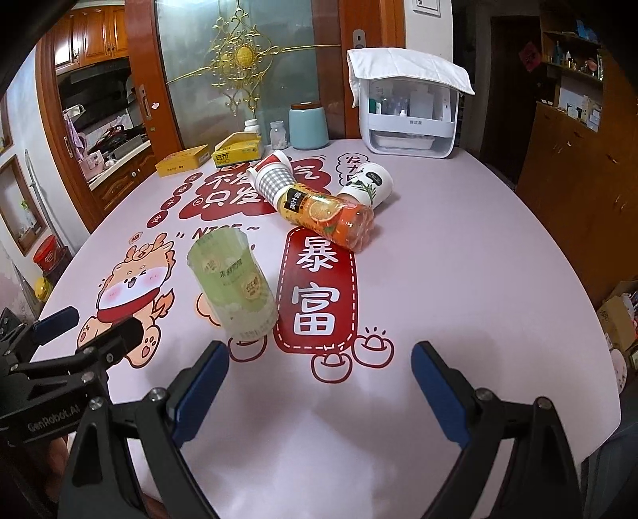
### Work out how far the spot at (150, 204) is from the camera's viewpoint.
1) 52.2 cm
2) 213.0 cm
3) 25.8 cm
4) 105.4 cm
1) 52.2 cm

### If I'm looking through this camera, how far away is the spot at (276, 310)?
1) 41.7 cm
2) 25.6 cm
2) 25.6 cm

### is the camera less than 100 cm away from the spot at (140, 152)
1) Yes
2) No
2) No

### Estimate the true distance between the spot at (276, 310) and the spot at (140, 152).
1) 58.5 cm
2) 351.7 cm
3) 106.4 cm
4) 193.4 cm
4) 193.4 cm

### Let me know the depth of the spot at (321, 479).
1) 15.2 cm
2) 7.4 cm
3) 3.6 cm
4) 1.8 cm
1) 15.2 cm

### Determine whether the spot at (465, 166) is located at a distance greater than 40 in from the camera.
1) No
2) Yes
1) No

